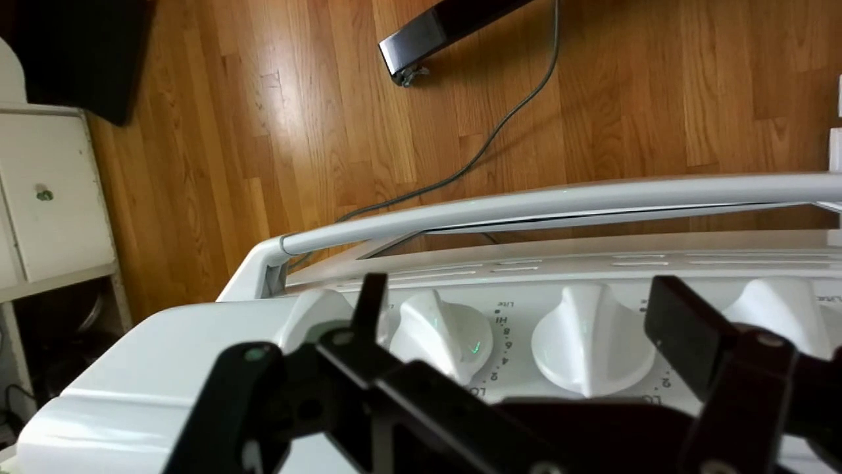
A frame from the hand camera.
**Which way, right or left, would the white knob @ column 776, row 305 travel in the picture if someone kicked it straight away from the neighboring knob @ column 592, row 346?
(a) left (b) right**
b

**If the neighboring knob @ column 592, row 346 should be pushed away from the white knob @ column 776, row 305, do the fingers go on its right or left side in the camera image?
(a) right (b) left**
a

